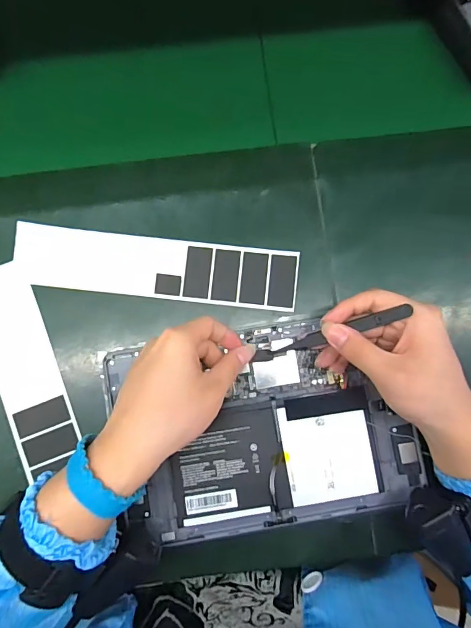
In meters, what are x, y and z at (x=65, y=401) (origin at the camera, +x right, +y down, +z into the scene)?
(-0.157, 0.081, 0.379)

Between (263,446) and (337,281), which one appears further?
(337,281)

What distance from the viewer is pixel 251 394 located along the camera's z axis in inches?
14.01

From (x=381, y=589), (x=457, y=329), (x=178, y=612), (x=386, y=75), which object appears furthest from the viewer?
(x=386, y=75)

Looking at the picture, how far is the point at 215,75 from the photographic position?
0.440 meters

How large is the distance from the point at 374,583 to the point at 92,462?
23.0cm

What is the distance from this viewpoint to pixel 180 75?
44.5 centimetres

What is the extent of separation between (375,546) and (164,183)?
1.273 ft

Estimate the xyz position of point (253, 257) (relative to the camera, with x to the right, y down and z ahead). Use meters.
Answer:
(0.017, -0.054, 0.393)

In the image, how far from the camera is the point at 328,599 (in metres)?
0.313

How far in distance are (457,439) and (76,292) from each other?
0.343 meters

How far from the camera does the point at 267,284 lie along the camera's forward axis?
15.36 inches

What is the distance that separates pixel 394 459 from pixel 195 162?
1.063 feet

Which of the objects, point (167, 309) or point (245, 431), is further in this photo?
point (167, 309)

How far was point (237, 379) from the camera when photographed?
35.8 centimetres

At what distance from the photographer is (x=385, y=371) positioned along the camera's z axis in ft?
0.930

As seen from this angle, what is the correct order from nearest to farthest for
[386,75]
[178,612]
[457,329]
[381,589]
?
[381,589], [178,612], [457,329], [386,75]

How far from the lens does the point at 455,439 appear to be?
0.295 metres

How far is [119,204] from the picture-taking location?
15.71 inches

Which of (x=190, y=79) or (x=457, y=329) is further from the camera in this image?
(x=190, y=79)

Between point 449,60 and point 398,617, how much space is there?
0.506 m

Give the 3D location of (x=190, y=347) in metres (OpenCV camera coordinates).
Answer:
(-0.032, 0.024, 0.296)

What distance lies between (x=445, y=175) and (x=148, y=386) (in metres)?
0.343
